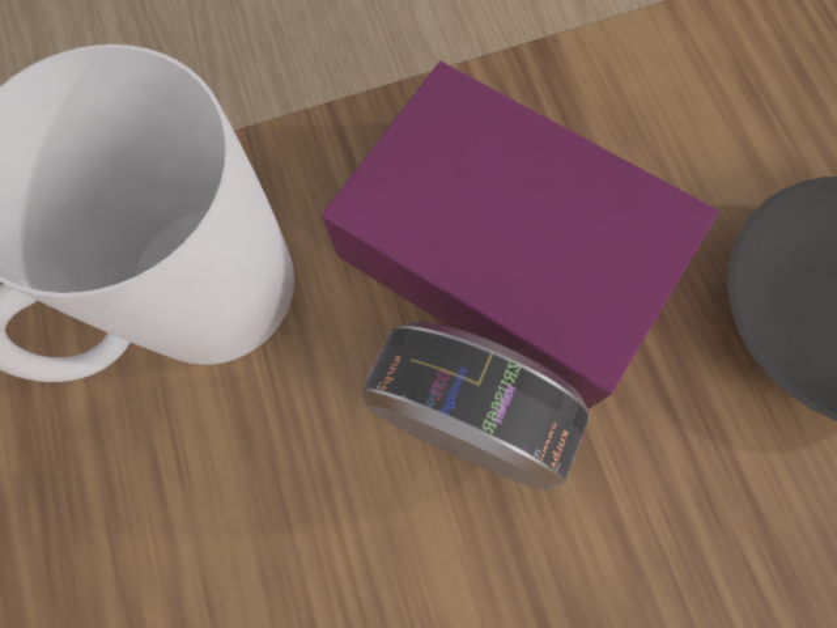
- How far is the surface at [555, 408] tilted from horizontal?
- roughly 38°
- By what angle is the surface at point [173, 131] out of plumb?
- roughly 2°
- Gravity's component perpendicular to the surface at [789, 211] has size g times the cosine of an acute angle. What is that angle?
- roughly 46°
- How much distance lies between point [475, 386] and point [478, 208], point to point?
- roughly 9.1 centimeters
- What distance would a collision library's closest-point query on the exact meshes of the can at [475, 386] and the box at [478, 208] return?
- roughly 0.9 centimeters
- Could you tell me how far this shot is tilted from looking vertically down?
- roughly 17°
